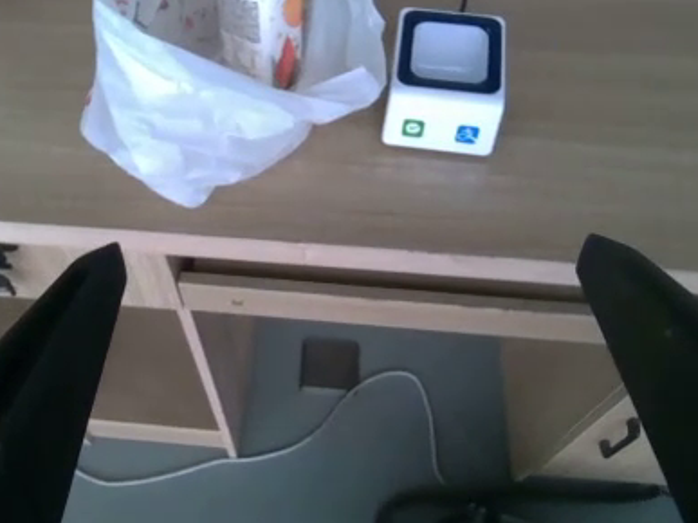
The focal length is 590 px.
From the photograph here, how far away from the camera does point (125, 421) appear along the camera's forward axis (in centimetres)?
96.9

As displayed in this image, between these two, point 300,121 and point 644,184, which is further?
point 644,184

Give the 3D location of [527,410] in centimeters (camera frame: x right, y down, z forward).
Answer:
(30.1, 25.6, 104.0)

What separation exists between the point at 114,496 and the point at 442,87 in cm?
89.9

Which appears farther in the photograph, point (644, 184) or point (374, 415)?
point (374, 415)

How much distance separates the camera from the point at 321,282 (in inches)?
21.92

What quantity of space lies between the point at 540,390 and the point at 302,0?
0.737 metres

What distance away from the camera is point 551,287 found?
0.565 meters

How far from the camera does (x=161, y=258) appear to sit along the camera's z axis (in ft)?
1.676

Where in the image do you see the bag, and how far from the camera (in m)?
[213,76], 0.363 m

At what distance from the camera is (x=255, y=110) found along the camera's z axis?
0.388 meters

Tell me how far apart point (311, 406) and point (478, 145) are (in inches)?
29.11

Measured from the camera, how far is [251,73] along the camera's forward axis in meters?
0.515

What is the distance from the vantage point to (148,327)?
3.511 feet

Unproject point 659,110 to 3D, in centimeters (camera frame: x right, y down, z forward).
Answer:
(28.8, -14.0, 59.2)

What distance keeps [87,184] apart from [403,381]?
32.32 inches

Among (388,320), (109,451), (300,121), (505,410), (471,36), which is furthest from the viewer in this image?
(505,410)

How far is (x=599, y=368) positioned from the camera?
78.3 centimetres
